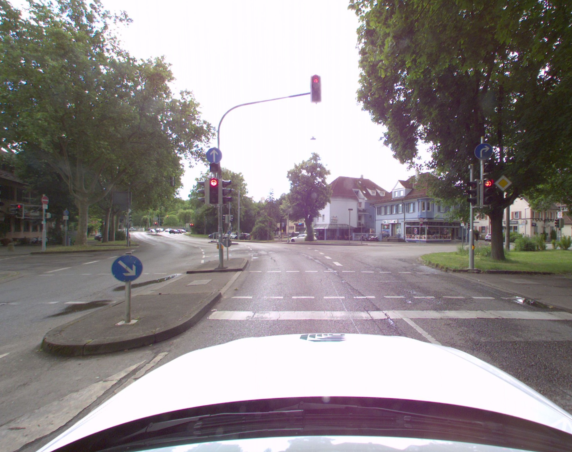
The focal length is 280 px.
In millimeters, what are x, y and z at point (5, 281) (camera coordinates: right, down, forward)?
(-8956, 1763, 10115)

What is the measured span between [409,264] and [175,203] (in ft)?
167

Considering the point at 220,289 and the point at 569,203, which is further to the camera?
the point at 569,203

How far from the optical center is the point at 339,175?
207 ft

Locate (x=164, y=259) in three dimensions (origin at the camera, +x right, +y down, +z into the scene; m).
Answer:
(-6.85, 1.90, 16.91)

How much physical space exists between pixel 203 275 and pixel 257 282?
276 centimetres

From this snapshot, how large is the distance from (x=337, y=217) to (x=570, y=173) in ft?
128

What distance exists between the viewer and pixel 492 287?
6913 millimetres

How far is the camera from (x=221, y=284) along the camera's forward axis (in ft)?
26.1

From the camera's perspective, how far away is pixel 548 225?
45.9 metres

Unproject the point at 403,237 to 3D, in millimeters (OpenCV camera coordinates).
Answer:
(20388, 1984, 45315)

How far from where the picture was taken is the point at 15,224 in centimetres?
3253

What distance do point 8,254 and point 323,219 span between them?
46.7 meters

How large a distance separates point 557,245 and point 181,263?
33.2 m

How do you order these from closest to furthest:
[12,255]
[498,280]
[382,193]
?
1. [498,280]
2. [12,255]
3. [382,193]

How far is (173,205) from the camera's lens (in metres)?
56.0

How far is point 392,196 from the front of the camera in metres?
50.0

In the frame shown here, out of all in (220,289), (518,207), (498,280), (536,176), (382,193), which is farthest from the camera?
(382,193)

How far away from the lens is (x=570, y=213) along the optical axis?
20869mm

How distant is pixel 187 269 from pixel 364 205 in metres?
52.0

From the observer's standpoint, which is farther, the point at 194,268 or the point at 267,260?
the point at 267,260

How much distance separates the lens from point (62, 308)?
6435 millimetres

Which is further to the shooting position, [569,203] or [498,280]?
[569,203]
